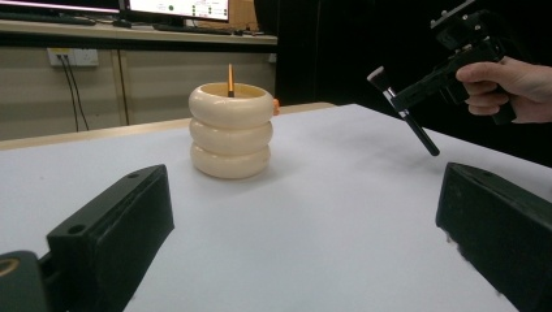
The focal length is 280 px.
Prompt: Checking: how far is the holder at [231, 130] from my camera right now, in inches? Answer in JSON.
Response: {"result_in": 12.4}

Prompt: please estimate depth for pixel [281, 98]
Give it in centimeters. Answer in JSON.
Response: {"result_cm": 158.4}

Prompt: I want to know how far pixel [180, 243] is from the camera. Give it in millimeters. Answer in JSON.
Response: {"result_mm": 242}

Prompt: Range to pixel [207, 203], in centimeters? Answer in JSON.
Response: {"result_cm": 29.8}

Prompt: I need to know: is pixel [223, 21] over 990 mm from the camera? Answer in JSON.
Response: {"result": true}

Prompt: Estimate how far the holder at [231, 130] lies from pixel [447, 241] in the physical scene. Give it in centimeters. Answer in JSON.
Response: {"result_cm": 25.1}

